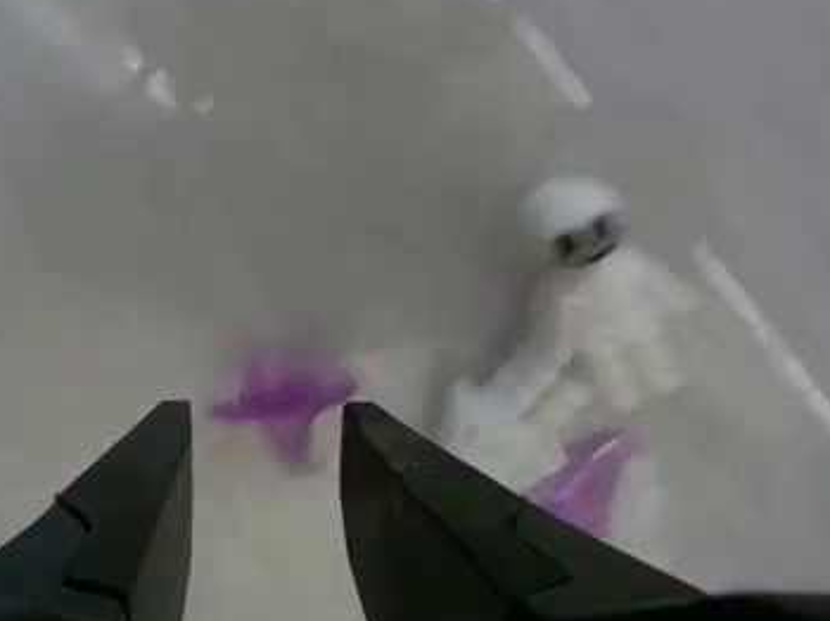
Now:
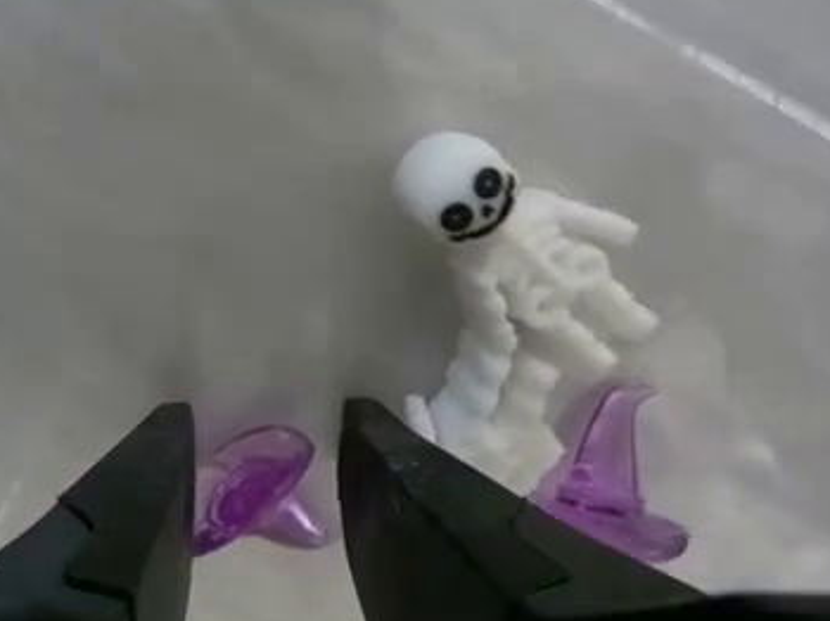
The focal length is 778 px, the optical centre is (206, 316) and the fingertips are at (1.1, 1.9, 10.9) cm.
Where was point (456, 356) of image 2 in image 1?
[509, 361]
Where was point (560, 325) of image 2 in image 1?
[606, 362]
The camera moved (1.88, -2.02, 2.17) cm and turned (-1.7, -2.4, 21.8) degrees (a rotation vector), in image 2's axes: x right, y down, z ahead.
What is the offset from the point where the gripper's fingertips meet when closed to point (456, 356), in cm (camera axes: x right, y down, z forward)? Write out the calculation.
Match in image 1: (509, 361)
Lens distortion: small
Without the rotation = (509, 361) rotated by (1.7, 2.4, -21.8) degrees = (537, 215)
Disparity in y = 215 - 356 = -141 px
Pixels from centre = 215 - 316 = -101 px
Depth = (focal length * move down - pixels from centre * move ahead) / disparity = (778 * (-2.02) - (-101) * 2.17) / (-141) = (-1571.56 - (-219.17)) / (-141) = -1352.39 / (-141) = 9.6 cm
Right of the camera = (x - centre x) * depth / focal length = (456 - 206) * 9.6 / 778 = 3.1 cm
Down from the camera = (y - centre y) * depth / focal length = (356 - 316) * 9.6 / 778 = 0.5 cm
Offset = (right, down, depth) - fingertips = (3.1, 0.5, 9.6) - (1.1, 1.9, 10.9) = (2.0, -1.4, -1.3) cm
Would the fingertips close on that exact spot? maybe
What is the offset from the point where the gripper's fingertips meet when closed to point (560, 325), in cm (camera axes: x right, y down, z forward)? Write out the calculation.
Match in image 1: (606, 362)
Lens distortion: small
Without the rotation = (606, 362) rotated by (1.7, 2.4, -21.8) degrees = (632, 179)
Disparity in y = 179 - 325 = -146 px
Pixels from centre = 179 - 316 = -137 px
Depth = (focal length * move down - pixels from centre * move ahead) / disparity = (778 * (-2.02) - (-137) * 2.17) / (-146) = (-1571.56 - (-297.29)) / (-146) = -1274.27 / (-146) = 8.7 cm
Right of the camera = (x - centre x) * depth / focal length = (560 - 206) * 8.7 / 778 = 4.0 cm
Down from the camera = (y - centre y) * depth / focal length = (325 - 316) * 8.7 / 778 = 0.1 cm
Offset = (right, down, depth) - fingertips = (4.0, 0.1, 8.7) - (1.1, 1.9, 10.9) = (2.9, -1.8, -2.2) cm
Would the fingertips close on that exact spot? no
